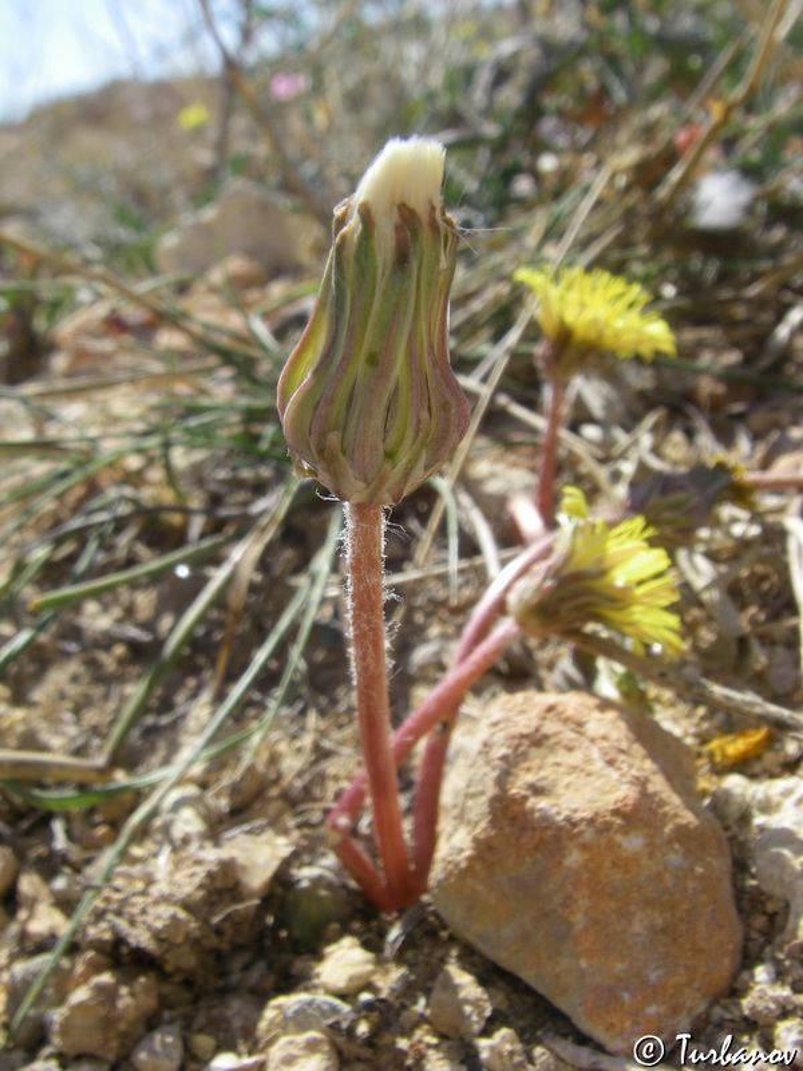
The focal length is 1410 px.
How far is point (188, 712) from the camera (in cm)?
14.5
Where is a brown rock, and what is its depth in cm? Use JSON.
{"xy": [588, 864], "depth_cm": 10.5}
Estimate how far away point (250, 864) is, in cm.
11.8
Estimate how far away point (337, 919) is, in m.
0.11
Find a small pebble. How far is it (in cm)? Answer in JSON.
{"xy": [297, 1015], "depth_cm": 10.6}
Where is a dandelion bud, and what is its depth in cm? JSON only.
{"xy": [380, 339], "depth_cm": 8.6}
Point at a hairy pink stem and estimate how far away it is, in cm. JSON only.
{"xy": [374, 687], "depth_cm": 10.1}
